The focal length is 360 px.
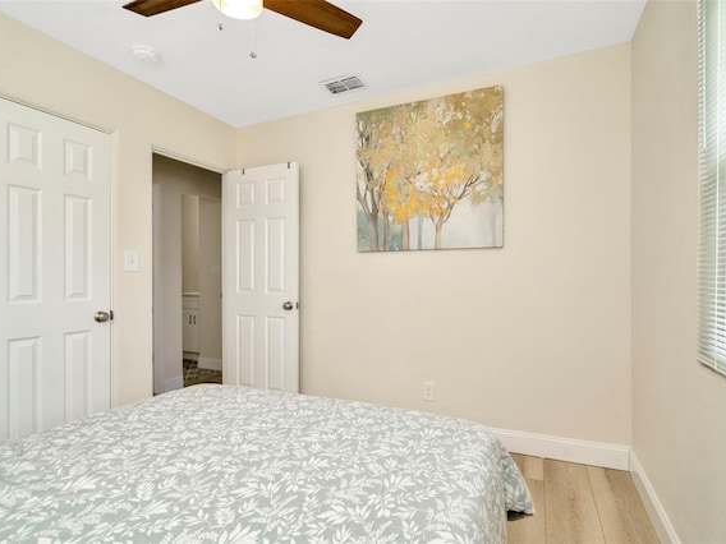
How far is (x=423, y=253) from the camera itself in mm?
2580

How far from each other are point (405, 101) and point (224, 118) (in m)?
1.57

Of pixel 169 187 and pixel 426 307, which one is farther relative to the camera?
pixel 169 187

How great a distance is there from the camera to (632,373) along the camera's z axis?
206 centimetres

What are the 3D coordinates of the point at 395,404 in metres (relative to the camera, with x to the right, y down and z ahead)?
(0.24, 0.97, 2.67)

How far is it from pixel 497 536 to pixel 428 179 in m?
2.05

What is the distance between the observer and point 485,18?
1907 millimetres

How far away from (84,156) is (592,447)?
351 centimetres

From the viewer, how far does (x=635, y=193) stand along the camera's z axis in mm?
1970

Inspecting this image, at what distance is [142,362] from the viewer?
2.53 meters

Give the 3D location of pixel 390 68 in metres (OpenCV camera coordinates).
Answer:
(0.18, -1.33, 2.37)

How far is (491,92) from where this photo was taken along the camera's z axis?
7.72ft

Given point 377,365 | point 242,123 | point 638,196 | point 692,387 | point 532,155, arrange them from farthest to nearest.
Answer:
point 242,123 → point 377,365 → point 532,155 → point 638,196 → point 692,387

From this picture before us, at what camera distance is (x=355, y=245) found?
2812 millimetres

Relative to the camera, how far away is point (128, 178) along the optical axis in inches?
96.2

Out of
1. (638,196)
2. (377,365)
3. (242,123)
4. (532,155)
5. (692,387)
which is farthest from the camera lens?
(242,123)

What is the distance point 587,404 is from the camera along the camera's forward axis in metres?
2.17

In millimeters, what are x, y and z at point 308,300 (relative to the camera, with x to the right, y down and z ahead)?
(-443, 236, 3005)

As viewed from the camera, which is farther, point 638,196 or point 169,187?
point 169,187

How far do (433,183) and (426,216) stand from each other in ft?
0.76

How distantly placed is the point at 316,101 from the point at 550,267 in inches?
82.1

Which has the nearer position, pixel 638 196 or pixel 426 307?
pixel 638 196

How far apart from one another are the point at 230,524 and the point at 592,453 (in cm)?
219
